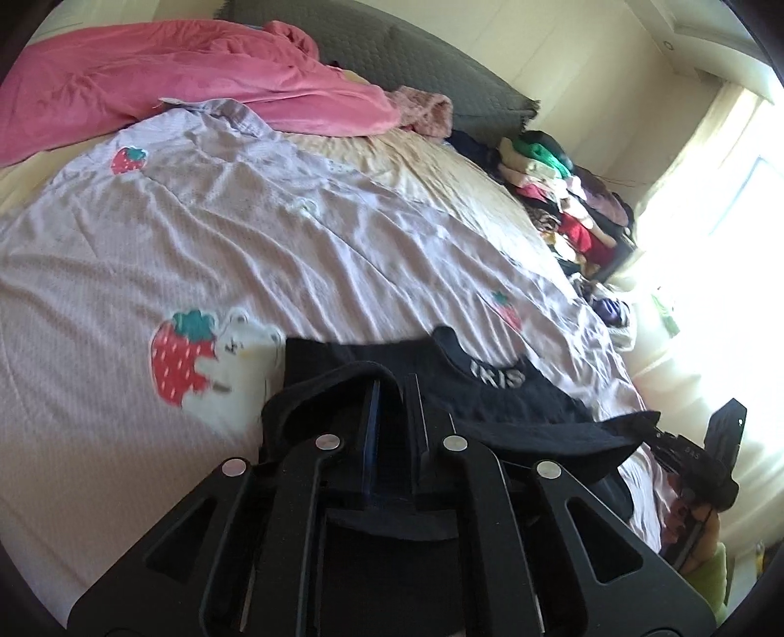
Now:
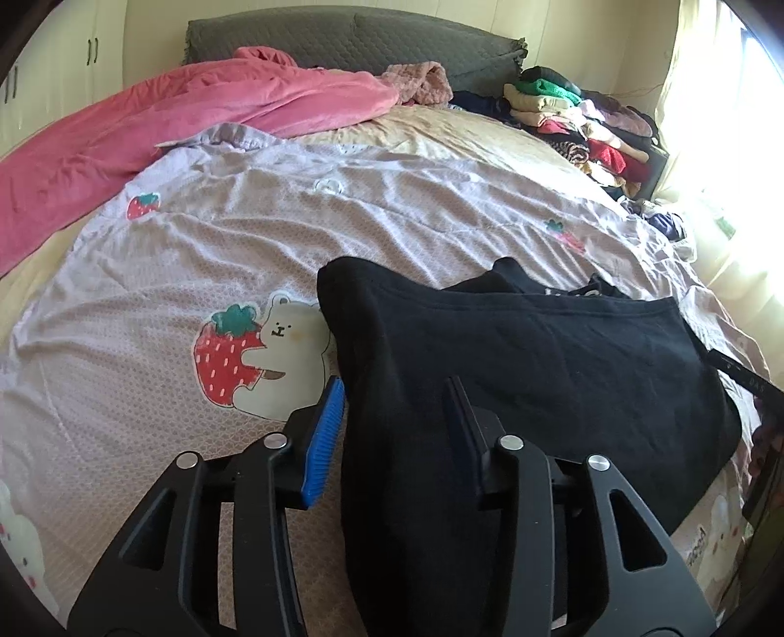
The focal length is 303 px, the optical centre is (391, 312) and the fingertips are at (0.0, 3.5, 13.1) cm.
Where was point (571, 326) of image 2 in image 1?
[485, 401]
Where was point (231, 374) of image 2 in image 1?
[183, 377]
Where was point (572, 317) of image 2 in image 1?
[491, 391]
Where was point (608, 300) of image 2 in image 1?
[528, 382]
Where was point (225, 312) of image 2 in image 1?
[186, 315]
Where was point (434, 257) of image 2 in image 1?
[382, 307]
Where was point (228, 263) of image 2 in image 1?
[196, 262]
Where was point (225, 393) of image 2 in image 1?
[175, 394]
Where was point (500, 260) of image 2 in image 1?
[440, 327]
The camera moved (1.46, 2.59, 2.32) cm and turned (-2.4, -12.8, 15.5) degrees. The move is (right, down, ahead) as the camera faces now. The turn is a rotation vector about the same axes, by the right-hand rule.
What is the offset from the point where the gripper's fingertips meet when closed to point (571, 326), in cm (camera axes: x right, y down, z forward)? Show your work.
In image 1: (485, 401)
Lens distortion: too large to triangulate
Depth: about 20.7 cm
Right of the camera: about 14.1 cm
Down from the camera: about 1.1 cm
From the fingertips = (right, down, depth) - fingertips = (14.1, 1.1, 20.7) - (0.0, 3.5, 13.1) = (14.1, -2.4, 7.6) cm
Is that point where the fingertips would close? no
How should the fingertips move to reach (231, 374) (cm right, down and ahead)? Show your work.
In image 1: (183, 377)
Lens distortion: too large to triangulate
Depth: about 15.6 cm
Right of the camera: about -9.3 cm
Down from the camera: about 3.6 cm
From the fingertips = (right, down, depth) - fingertips = (-9.3, 3.6, 15.6) - (0.0, 3.5, 13.1) = (-9.3, 0.1, 2.5) cm
Is that point where the fingertips would close? no
